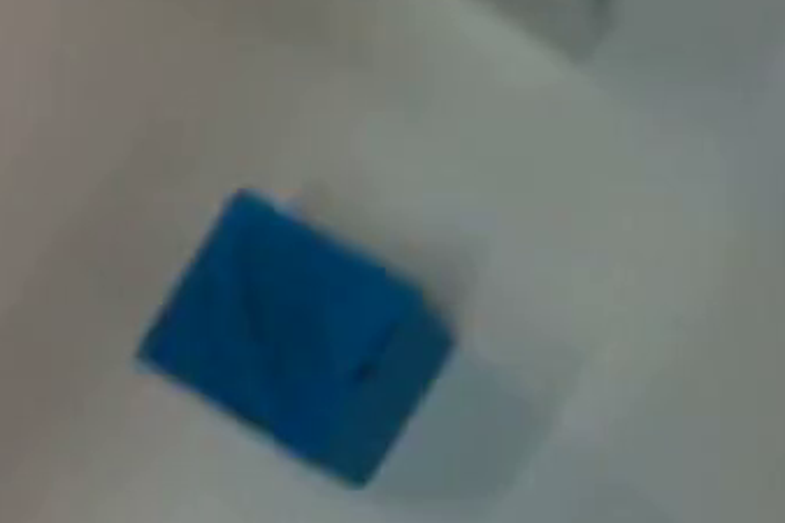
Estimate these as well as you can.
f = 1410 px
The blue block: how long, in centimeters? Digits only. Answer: 6.5
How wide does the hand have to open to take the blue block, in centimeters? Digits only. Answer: 4.5
